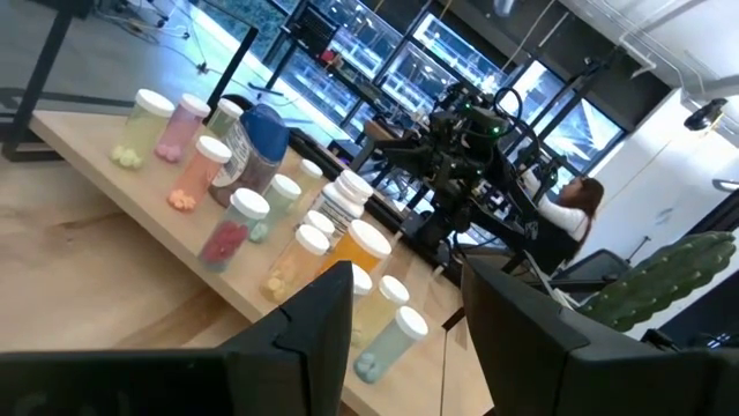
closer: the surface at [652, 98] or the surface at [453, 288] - the surface at [453, 288]
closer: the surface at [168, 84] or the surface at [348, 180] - the surface at [348, 180]
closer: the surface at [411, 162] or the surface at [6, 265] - the surface at [6, 265]
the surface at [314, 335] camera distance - 65 mm
